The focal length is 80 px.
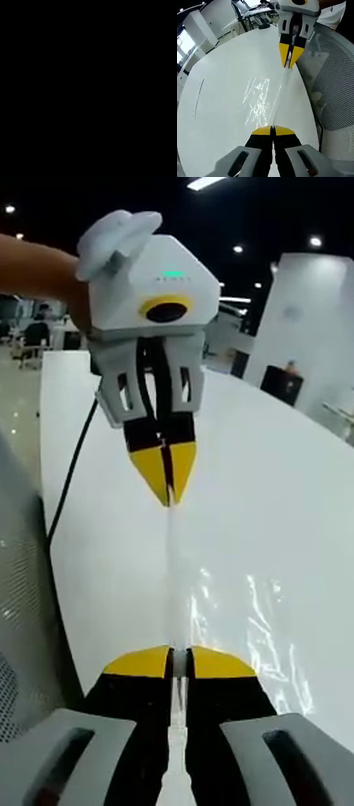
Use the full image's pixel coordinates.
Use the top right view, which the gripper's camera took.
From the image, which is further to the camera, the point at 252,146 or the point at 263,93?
the point at 263,93

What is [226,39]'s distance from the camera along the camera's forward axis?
2978 millimetres

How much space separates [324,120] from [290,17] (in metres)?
0.274

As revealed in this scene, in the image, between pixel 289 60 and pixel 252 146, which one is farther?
pixel 289 60

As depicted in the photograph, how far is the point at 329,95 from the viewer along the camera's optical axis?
0.593 ft

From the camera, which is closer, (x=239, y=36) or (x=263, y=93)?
(x=263, y=93)

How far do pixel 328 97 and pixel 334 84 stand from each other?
0.040m

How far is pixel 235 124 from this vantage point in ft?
0.839

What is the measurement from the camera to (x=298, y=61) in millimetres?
288

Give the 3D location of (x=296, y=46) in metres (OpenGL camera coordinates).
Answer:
(0.061, 0.084, -0.146)

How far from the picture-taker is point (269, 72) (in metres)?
0.313

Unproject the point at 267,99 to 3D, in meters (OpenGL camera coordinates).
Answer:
(0.006, -0.034, -0.264)

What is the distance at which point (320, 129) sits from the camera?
177 mm

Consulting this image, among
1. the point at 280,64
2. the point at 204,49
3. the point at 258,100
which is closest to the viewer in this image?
the point at 258,100

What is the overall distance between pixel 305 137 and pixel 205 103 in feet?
1.549

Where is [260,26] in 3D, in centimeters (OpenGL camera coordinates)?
(-5.5, 53.0, -56.9)

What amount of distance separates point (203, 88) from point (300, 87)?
55.6cm

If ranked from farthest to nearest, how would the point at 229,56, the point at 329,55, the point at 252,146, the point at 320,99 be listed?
the point at 229,56 → the point at 320,99 → the point at 329,55 → the point at 252,146

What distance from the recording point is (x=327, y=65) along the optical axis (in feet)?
0.584

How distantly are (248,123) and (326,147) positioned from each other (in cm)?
24.7

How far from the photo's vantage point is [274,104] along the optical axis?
0.815 feet

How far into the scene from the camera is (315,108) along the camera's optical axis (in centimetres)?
21.3

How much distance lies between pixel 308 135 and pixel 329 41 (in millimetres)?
259
